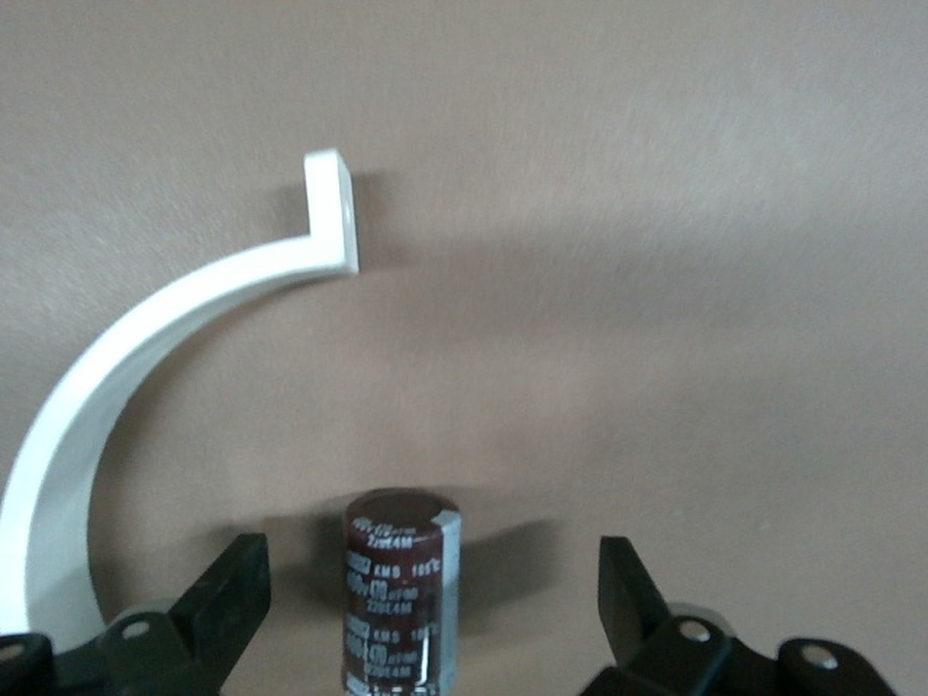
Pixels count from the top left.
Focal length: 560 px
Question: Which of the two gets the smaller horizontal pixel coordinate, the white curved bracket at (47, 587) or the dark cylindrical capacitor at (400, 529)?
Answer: the white curved bracket

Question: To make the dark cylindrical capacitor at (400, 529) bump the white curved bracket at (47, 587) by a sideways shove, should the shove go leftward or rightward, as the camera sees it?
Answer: leftward

